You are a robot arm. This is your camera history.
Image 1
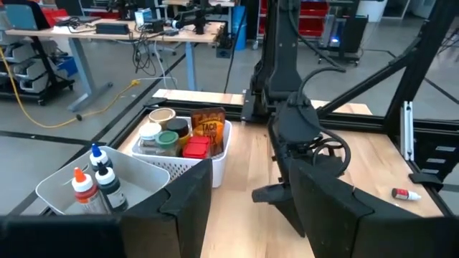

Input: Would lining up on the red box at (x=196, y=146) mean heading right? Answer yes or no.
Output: no
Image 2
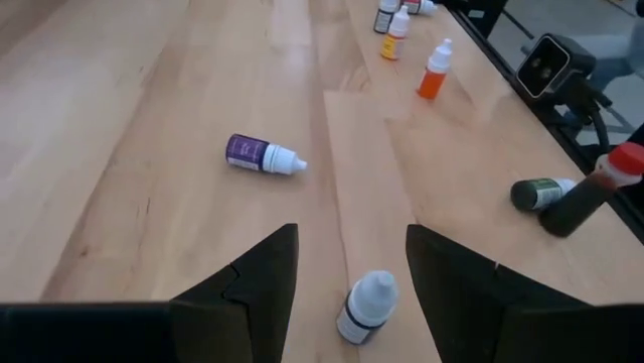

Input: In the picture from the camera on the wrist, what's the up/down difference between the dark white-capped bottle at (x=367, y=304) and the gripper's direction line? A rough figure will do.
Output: 3 centimetres down
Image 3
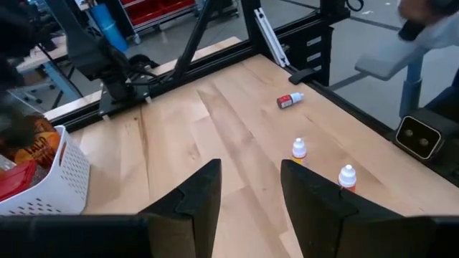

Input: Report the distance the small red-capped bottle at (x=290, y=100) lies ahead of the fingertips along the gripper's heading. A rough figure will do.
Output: 31 centimetres
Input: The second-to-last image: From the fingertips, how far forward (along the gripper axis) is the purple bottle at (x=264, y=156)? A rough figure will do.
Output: 10 centimetres
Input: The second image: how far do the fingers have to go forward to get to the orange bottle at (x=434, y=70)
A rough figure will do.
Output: 20 centimetres
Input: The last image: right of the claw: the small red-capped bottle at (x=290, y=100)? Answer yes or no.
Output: yes
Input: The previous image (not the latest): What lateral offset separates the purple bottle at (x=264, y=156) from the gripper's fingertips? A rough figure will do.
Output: 5 centimetres left
